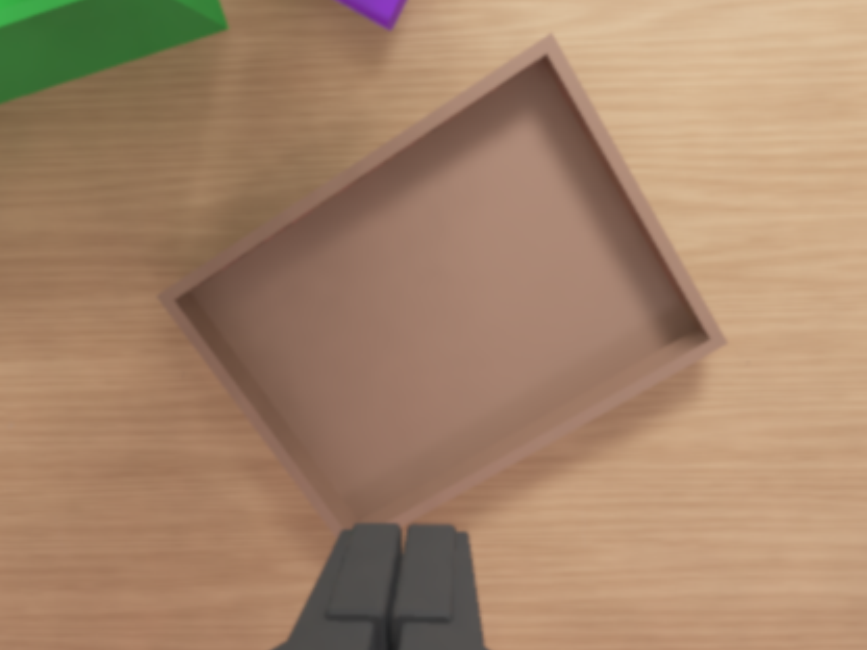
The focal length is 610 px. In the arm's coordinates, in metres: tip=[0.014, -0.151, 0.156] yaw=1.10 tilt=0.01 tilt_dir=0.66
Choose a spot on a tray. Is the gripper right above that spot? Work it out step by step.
Tray: pixel (449, 301)
Spot straight below the gripper: (443, 309)
Gap right in the image ≈ 0.003 m
Gap up in the image ≈ 0.004 m
Image right, in the arm's axes = (cos(yaw), sin(yaw)) = (cos(1.10), sin(1.10)) = (0.454, 0.891)
Image up, in the arm's axes = (-sin(yaw), cos(yaw)) = (-0.891, 0.454)
Move = gap right × image right + gap up × image up = 0.003 × (0.454, 0.891) + 0.004 × (-0.891, 0.454) = (-0.002, 0.004) m
New position = tip + move = (0.014, -0.151) + (-0.002, 0.004) = (0.012, -0.147) m
Length of the move = √((-0.002)² + 0.004²) = 0.004 m
Lined up (within 0.02 m)? 0.004 < 0.02, so yes
